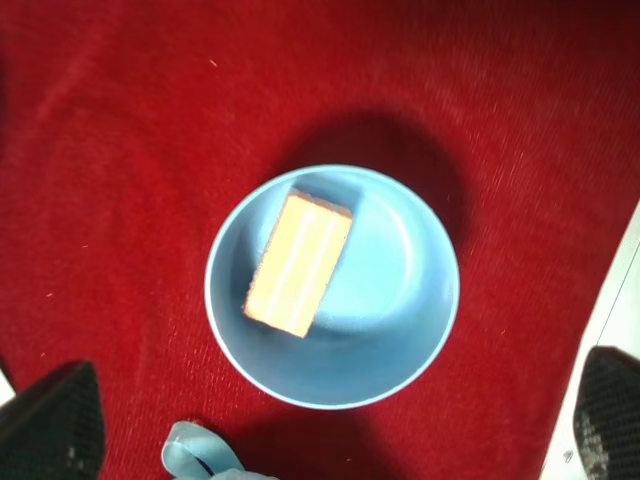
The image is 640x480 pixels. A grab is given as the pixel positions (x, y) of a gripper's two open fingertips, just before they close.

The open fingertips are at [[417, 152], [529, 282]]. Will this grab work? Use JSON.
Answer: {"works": false, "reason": "slips"}

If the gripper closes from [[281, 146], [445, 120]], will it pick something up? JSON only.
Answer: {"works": false, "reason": "slips"}

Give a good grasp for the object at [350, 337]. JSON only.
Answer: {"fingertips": [[308, 275], [460, 246]]}

